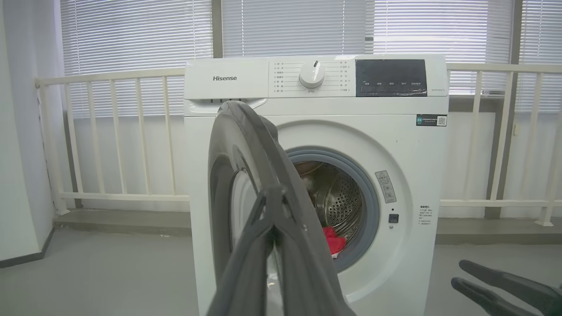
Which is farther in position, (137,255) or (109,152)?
(109,152)

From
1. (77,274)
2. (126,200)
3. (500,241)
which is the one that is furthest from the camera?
(126,200)

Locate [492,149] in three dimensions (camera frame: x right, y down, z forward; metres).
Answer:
(1.456, -0.138, 1.415)

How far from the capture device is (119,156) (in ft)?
4.801

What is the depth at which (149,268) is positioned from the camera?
3.552ft

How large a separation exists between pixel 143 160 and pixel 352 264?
4.917 feet

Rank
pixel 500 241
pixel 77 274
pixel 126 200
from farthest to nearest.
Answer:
pixel 126 200 → pixel 500 241 → pixel 77 274

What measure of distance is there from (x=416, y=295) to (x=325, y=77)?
0.576m

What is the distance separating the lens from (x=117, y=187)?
5.073ft

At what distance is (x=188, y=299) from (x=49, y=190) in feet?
4.939

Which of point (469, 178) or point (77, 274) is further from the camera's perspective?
point (469, 178)

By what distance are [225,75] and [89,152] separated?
1.652 meters

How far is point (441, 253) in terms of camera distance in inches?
47.32

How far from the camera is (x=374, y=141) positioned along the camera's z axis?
47.9 centimetres

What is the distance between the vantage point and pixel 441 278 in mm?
989

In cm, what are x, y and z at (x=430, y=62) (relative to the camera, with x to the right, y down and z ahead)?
(33.0, -24.0, 46.2)

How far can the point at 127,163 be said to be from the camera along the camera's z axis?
59.50 inches

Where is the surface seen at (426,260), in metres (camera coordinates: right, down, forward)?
(0.348, 0.219, 0.506)

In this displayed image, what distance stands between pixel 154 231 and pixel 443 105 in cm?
164.8

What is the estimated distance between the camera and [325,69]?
1.525 ft

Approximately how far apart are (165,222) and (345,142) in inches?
55.68

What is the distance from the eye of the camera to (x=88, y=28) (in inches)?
54.95
